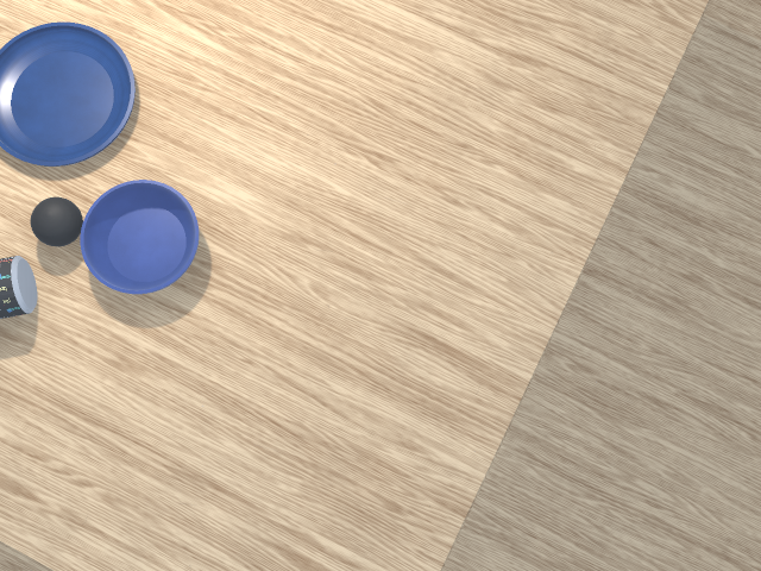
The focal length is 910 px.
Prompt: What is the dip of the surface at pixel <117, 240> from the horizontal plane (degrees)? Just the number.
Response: 0

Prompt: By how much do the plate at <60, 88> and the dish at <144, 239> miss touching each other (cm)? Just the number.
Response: 5.7

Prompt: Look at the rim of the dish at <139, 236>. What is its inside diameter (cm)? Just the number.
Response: 12.6

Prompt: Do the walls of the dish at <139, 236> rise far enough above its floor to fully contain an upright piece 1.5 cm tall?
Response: Yes.

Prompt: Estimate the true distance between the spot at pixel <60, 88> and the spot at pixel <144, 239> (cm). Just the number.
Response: 22.1

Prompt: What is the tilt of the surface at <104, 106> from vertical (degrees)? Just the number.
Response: 90

